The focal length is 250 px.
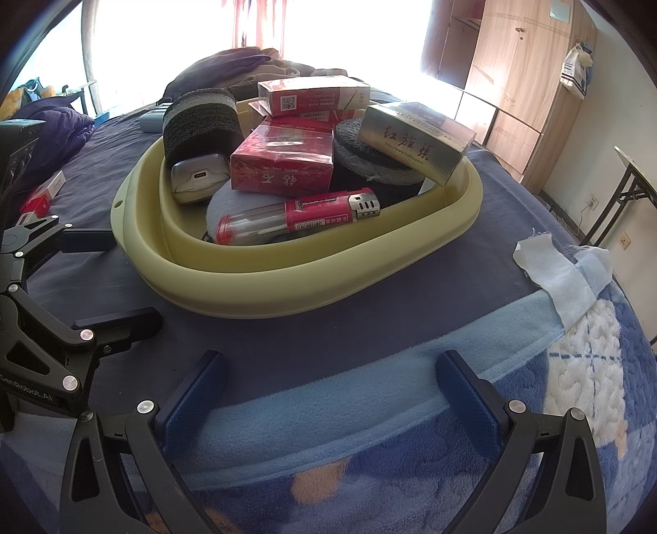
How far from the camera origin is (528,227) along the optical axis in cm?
19.3

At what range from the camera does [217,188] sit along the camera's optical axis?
0.535 feet

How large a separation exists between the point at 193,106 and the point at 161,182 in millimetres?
68

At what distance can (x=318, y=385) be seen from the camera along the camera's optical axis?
0.350 feet

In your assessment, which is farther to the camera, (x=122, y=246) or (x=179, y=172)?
(x=179, y=172)

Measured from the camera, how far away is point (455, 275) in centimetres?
15.3

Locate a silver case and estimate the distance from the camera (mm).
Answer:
(197, 177), 153 mm

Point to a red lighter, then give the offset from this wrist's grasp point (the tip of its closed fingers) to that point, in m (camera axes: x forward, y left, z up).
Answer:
[300,218], offset (-0.007, 0.019, 0.064)

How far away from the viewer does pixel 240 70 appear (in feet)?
1.08

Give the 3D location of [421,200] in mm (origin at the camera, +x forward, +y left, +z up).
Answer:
(146, -52, 46)

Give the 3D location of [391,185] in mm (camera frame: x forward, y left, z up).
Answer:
(150, -34, 56)

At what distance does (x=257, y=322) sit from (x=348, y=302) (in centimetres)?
5.0

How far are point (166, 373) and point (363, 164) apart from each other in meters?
0.16

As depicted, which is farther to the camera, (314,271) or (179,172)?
(179,172)

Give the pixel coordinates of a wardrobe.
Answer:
(513, 82)

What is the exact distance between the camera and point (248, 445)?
0.08 metres

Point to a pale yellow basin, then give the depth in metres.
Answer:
(312,288), 0.102 metres

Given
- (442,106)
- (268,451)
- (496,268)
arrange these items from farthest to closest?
(442,106)
(496,268)
(268,451)

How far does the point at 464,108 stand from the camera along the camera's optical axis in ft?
4.09

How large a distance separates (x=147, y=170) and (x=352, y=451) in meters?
0.23

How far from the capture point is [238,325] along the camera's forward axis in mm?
124

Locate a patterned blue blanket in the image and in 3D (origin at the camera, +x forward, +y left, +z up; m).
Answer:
[452, 431], at (0.091, -0.052, -0.071)

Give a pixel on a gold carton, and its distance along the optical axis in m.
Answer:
(415,140), 0.118 m
